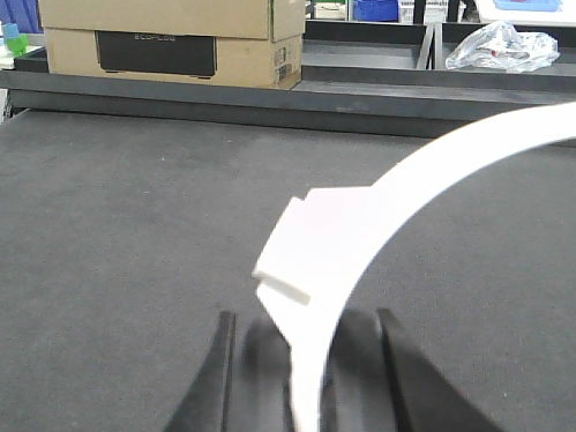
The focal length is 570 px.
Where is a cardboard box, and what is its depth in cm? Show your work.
Location: (171, 15)
Opposite edges: (41, 20), (305, 24)
Span in pixels = √((305 − 41)² + (24 − 20)²) = 264 px
True span ≈ 53.5 cm
Depth = focal length × true span ÷ span in pixels = 570 × 53.5 ÷ 264 = 115.5 cm
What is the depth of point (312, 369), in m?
0.093
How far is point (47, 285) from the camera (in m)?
0.689
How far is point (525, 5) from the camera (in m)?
2.446
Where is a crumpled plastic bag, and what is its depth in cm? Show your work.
Location: (500, 46)
Opposite edges: (459, 45), (558, 49)
Span in pixels = √((558 − 459)² + (49 − 45)²) = 99 px
True span ≈ 27.0 cm
Depth = focal length × true span ÷ span in pixels = 570 × 27.0 ÷ 99 = 155.5 cm
